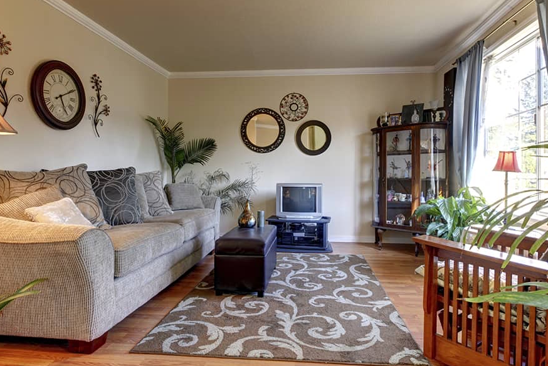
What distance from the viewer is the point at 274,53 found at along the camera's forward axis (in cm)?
382

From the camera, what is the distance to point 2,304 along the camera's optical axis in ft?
5.26

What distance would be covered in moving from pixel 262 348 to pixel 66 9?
3088 mm

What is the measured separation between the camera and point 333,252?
392 cm

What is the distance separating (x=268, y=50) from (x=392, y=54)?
1480 mm

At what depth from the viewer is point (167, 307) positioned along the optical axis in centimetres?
243

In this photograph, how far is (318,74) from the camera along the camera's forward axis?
4444mm

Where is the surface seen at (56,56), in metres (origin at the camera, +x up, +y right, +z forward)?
(1.07, -1.83, 2.74)

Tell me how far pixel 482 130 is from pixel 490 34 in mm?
888

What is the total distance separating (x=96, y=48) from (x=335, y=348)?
3.35 meters

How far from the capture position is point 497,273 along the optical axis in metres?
1.48

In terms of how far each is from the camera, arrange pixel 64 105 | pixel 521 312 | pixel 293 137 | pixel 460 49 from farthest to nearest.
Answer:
pixel 293 137, pixel 460 49, pixel 64 105, pixel 521 312

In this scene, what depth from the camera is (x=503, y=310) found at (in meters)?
1.52

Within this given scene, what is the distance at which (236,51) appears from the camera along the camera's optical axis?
3.77m

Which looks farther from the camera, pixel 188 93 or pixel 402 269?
pixel 188 93

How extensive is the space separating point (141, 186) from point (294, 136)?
2131 millimetres

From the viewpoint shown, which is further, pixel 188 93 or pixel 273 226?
pixel 188 93

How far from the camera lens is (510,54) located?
2.84m

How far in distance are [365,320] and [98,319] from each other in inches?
63.0

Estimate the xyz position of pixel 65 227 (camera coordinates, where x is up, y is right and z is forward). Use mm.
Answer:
(-232, -1105, 1778)

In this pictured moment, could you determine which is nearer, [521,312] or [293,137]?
[521,312]

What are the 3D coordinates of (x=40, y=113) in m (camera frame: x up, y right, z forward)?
(0.55, -1.83, 2.59)

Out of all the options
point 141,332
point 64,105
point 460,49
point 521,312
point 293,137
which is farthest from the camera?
point 293,137
